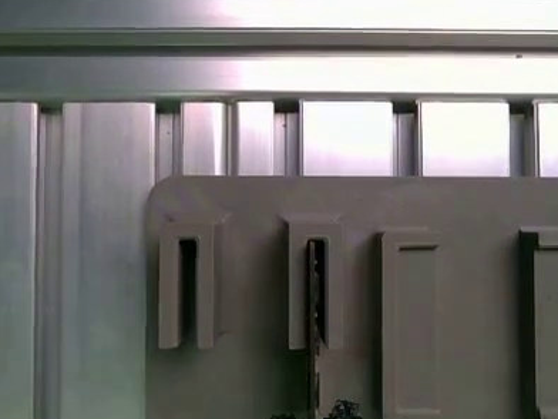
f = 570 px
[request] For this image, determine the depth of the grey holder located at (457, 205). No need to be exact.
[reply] Approximately 18 centimetres.
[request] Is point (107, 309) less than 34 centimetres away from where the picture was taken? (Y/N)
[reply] Y
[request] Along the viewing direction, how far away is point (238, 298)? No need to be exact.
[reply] 18 centimetres or so.
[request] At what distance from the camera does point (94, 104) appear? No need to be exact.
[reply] 19 centimetres or so.
